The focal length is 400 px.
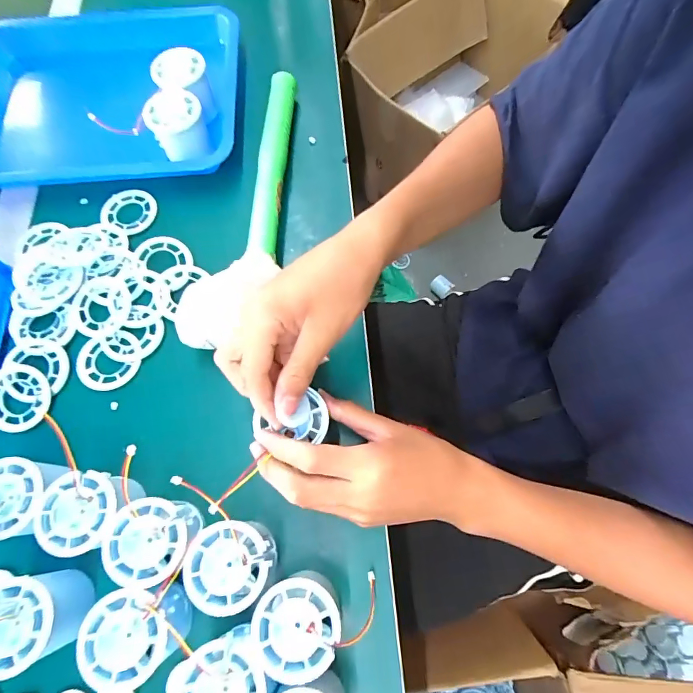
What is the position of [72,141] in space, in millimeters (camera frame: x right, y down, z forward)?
(-387, -288, 569)

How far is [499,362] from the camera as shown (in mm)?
489

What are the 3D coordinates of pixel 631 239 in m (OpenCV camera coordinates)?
(0.186, -0.070, 0.263)

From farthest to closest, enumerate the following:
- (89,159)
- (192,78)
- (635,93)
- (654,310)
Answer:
1. (89,159)
2. (192,78)
3. (654,310)
4. (635,93)

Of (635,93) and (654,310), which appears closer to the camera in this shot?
(635,93)

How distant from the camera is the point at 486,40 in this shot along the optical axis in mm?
1139

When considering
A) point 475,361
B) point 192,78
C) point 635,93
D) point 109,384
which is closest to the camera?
point 635,93

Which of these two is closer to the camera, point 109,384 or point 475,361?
point 109,384

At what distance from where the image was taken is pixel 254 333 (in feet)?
0.843

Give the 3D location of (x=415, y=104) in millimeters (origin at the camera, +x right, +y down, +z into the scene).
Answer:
(198, -694, 1159)

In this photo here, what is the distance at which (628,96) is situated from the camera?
22.9 cm

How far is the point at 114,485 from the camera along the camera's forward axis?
0.963ft

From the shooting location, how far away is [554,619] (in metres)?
0.653

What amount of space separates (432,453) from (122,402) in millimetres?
272

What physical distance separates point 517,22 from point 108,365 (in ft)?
4.492

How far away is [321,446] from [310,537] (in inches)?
4.09

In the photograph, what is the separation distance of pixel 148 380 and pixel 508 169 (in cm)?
36.5

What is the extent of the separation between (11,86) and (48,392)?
1.460 ft

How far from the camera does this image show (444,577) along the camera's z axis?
1.803 feet

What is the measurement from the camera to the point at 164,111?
403 mm

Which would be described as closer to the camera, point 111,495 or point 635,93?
point 635,93

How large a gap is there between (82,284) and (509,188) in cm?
39.9

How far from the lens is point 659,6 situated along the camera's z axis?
20.0 cm
